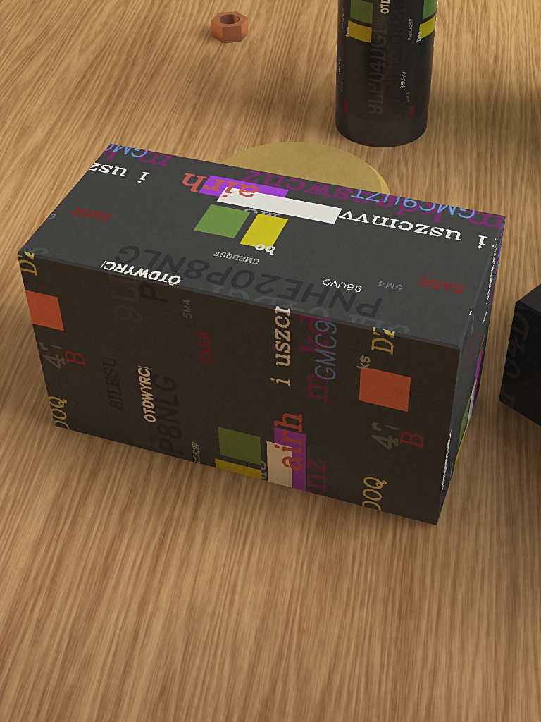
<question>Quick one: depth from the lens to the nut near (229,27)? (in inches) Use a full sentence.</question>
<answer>Relative to the camera, the nut near (229,27) sits at a depth of 25 inches.</answer>
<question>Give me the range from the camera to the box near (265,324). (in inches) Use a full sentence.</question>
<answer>Looking through the camera, the box near (265,324) is about 14 inches away.</answer>
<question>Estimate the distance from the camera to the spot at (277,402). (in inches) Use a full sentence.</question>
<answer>The spot at (277,402) sits 15 inches from the camera.</answer>
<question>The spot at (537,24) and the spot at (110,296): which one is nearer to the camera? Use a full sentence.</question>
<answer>Comparing how far the spot at (537,24) and the spot at (110,296) are from the camera, the nearer is the spot at (110,296).</answer>
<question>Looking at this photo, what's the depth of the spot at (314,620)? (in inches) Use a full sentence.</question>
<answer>The range from the camera to the spot at (314,620) is 14 inches.</answer>
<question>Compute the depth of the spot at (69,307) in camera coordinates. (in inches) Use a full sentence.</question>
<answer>The depth at the spot at (69,307) is 15 inches.</answer>
